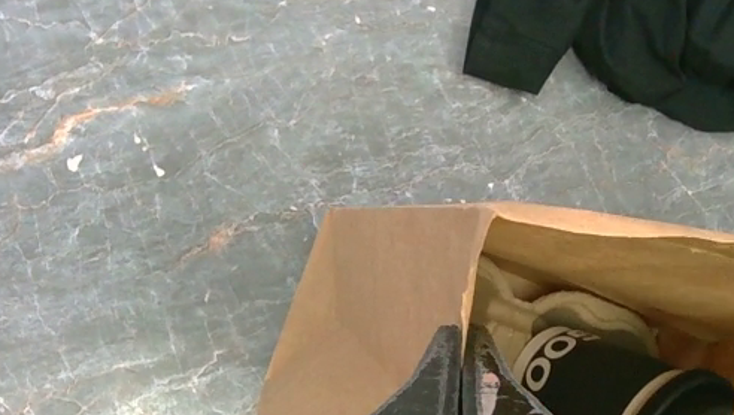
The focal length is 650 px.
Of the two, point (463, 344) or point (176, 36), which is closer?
point (463, 344)

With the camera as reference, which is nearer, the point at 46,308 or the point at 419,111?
the point at 46,308

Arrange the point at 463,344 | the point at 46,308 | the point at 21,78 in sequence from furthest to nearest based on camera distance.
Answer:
the point at 21,78 > the point at 46,308 > the point at 463,344

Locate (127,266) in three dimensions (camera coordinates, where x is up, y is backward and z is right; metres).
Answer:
(-0.037, -0.418, -0.143)

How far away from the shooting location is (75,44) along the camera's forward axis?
1.483ft

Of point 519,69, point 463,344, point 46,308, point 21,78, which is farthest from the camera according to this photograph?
point 519,69

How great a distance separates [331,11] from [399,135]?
10.4cm

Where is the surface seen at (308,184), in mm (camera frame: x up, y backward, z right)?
(15, -452, -38)

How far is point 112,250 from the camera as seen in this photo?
0.419 meters

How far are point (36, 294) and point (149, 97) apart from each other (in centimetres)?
14.0

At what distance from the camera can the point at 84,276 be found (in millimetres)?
412

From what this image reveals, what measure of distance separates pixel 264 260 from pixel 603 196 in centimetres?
26.2

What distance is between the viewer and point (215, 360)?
1.345ft

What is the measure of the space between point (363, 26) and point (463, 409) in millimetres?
430

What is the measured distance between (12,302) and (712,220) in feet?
1.651

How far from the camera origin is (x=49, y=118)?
1.429ft

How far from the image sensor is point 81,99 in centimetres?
44.3

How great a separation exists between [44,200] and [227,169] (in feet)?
0.349

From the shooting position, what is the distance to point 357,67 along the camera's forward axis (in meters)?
0.483

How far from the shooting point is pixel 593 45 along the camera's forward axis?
0.493m

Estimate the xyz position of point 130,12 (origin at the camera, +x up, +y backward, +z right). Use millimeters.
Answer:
(127, -464, -152)

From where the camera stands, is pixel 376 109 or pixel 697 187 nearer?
pixel 376 109

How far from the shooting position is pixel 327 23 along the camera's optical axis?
48.9cm
